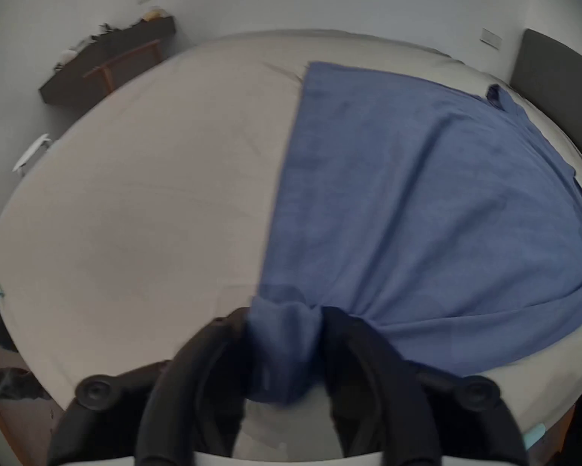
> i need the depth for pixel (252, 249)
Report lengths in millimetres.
134 mm.
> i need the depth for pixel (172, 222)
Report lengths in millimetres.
146 mm.
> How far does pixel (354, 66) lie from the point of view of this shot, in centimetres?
35.1 cm.
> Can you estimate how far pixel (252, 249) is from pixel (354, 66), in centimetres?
45.2 cm.
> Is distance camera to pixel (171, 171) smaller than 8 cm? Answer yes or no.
No.
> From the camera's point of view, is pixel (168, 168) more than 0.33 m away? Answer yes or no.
No.
